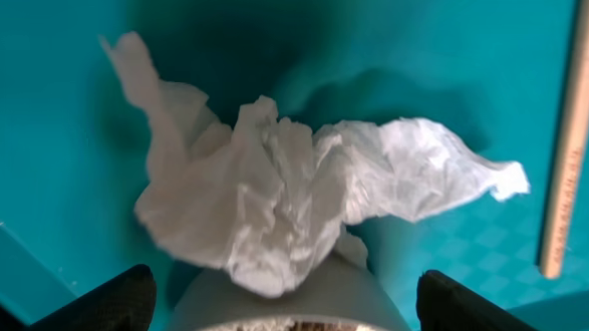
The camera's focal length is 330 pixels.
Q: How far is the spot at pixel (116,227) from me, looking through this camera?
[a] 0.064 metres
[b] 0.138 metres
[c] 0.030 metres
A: b
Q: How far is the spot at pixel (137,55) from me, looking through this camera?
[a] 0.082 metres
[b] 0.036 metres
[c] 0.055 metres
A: a
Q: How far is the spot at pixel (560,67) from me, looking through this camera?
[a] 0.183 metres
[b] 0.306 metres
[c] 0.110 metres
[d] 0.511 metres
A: c
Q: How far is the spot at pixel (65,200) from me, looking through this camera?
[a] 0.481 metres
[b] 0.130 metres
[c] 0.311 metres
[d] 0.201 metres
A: b
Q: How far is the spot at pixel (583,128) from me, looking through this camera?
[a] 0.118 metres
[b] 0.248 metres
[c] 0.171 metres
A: a
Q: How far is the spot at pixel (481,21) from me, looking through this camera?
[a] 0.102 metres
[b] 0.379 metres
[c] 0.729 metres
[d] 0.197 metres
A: a
